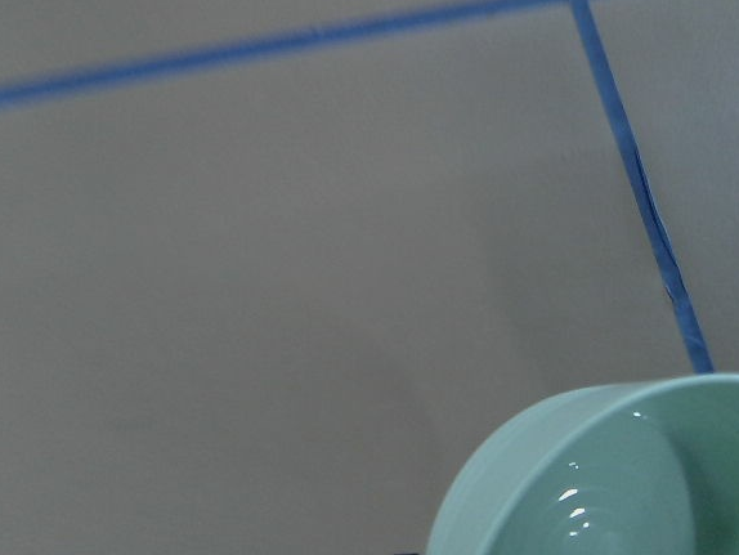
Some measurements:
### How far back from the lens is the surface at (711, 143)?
~28.8 centimetres

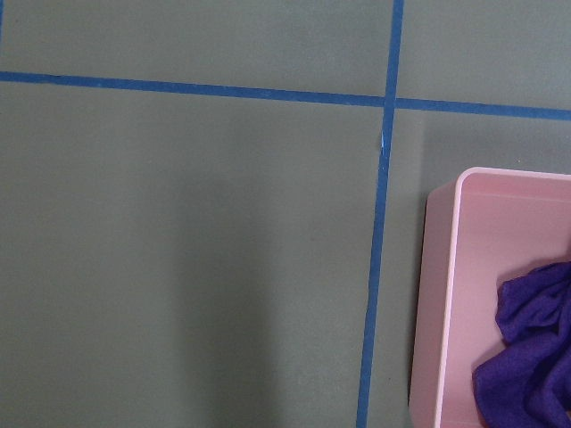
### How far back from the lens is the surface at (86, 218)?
~41.4 centimetres

